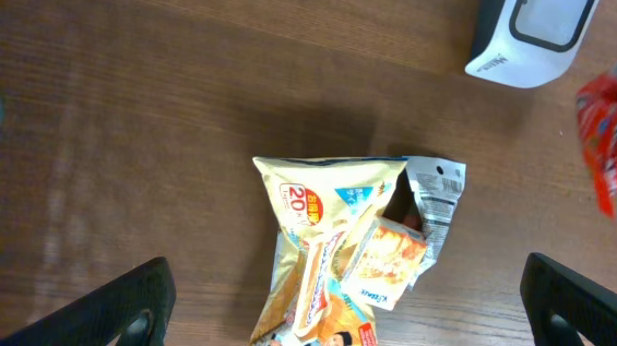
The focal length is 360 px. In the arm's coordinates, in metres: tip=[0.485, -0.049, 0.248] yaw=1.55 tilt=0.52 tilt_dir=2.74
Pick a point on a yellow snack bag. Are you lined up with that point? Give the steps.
Yellow snack bag: pixel (329, 193)
Going straight down, the gripper lands at: (299, 199)
Gap right in the image ≈ 0.024 m
Gap up in the image ≈ 0.003 m
Image right, in the arm's axes = (cos(yaw), sin(yaw)) = (cos(1.55), sin(1.55)) = (0.021, 1.000)
Image up, in the arm's axes = (-sin(yaw), cos(yaw)) = (-1.000, 0.021)
Move = gap right × image right + gap up × image up = 0.024 × (0.021, 1.000) + 0.003 × (-1.000, 0.021) = (-0.002, 0.024) m
Goal = tip + move = (0.485, -0.049) + (-0.002, 0.024) = (0.483, -0.025) m
Length of the move = √((-0.002)² + 0.024²) = 0.024 m
Lined up (within 0.02 m)? 0.024 ≥ 0.02, so no
